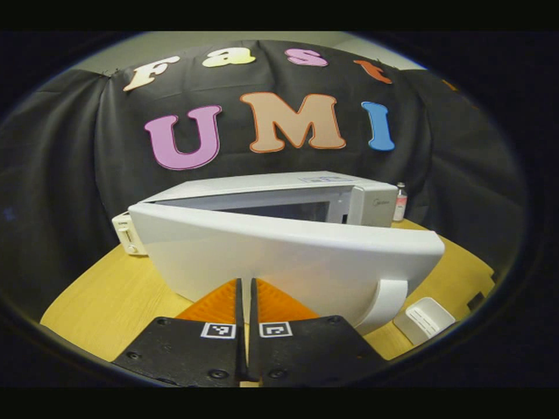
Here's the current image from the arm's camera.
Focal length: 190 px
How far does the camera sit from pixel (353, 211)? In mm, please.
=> 270 millimetres.
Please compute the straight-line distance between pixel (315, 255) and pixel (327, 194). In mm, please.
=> 159 millimetres.
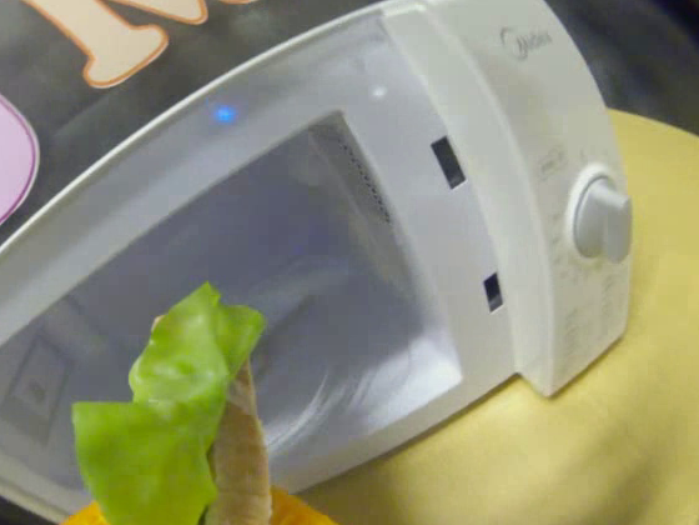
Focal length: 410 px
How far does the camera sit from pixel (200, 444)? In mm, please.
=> 83 millimetres.
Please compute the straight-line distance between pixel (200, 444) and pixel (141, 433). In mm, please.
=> 16 millimetres.
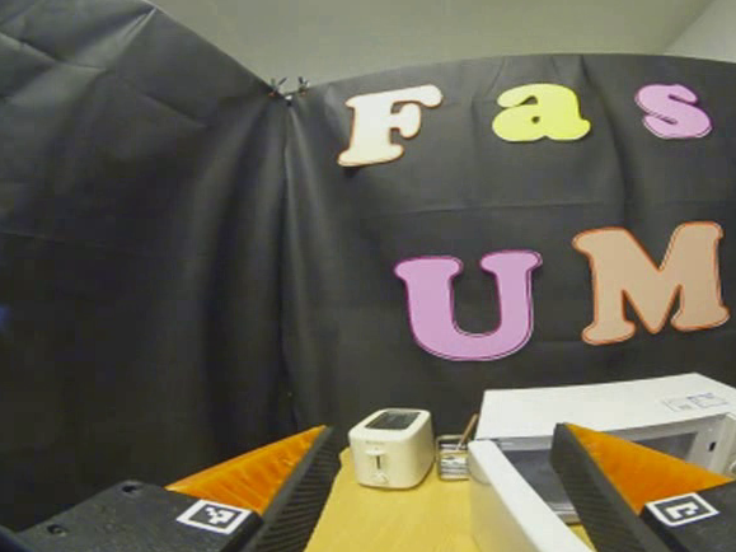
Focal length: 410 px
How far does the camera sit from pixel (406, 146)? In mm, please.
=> 906 millimetres.
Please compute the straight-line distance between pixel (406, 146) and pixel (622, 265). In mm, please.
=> 572 millimetres.
